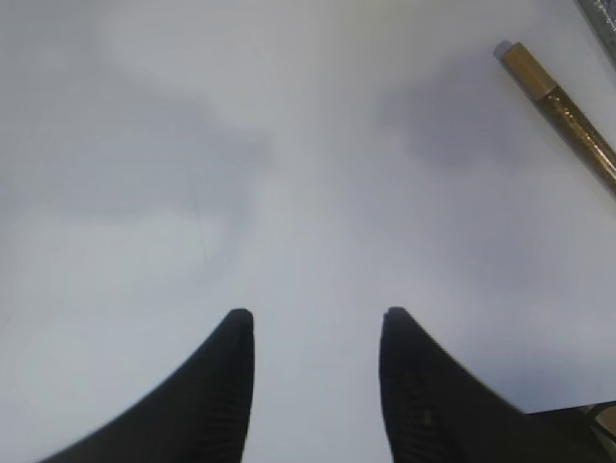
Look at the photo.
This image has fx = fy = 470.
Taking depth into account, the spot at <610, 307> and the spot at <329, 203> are 0.175 m apart.
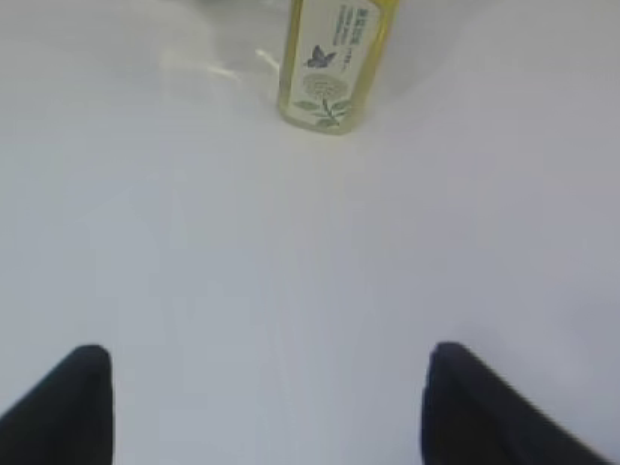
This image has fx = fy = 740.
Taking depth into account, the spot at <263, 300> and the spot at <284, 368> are 0.040 m apart.
